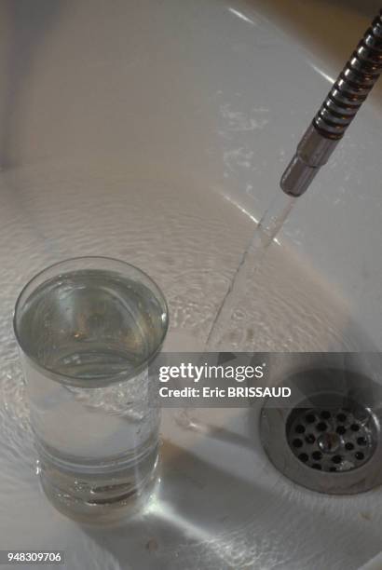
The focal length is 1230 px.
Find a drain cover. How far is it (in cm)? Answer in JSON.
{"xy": [332, 437], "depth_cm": 70.8}
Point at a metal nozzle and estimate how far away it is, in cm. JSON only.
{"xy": [306, 161], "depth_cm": 59.6}
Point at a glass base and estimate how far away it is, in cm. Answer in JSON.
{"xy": [98, 493], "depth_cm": 64.7}
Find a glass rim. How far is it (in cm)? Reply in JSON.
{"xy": [79, 380], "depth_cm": 56.7}
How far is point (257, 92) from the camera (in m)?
0.791
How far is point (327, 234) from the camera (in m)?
0.773
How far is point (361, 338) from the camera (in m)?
0.749
